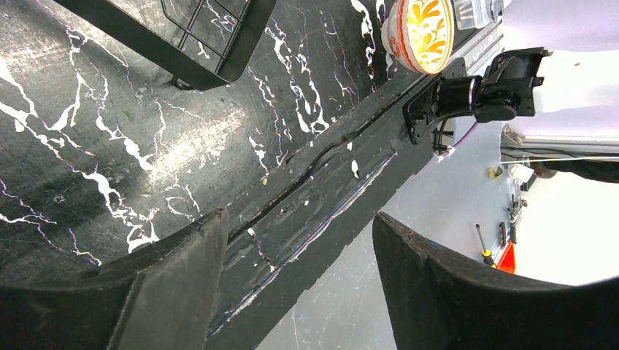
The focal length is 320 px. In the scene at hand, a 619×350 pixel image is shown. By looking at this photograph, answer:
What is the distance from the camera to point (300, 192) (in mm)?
365

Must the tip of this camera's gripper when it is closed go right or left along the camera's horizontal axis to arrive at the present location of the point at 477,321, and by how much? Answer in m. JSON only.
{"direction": "right", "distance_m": 0.036}

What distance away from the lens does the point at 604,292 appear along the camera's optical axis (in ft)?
0.13

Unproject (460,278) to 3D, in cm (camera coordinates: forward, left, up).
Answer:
(6.9, -3.5, -2.2)

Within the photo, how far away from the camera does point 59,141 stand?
21.4cm

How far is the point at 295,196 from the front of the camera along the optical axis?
361mm

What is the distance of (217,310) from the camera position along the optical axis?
312mm

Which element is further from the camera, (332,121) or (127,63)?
(332,121)

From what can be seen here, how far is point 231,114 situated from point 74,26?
12.9 centimetres

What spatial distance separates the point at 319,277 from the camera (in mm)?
396

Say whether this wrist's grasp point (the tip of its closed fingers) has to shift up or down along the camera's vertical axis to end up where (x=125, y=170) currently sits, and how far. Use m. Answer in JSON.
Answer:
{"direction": "up", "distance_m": 0.023}

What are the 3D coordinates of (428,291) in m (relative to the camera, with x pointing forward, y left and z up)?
(0.085, -0.034, -0.031)

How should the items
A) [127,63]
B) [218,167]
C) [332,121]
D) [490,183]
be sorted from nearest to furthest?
1. [127,63]
2. [218,167]
3. [332,121]
4. [490,183]

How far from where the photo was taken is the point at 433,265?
0.270ft

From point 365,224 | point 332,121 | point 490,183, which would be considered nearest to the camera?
point 332,121

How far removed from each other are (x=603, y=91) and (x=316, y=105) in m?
0.33

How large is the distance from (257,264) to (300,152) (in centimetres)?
13.1

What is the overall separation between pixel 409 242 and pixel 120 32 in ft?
0.67

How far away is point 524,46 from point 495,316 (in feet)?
2.60

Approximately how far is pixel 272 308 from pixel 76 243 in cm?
20.6

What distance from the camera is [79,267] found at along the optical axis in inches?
9.09

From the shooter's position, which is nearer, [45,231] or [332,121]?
[45,231]

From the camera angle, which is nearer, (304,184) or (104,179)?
(104,179)

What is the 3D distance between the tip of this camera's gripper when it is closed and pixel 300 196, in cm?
21.6

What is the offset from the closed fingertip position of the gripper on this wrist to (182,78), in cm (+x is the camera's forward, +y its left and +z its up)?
(7.9, 8.6, 9.0)

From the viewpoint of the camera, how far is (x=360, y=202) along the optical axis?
1.415 feet

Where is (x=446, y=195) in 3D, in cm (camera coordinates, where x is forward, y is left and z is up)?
(59.9, -27.1, -3.2)
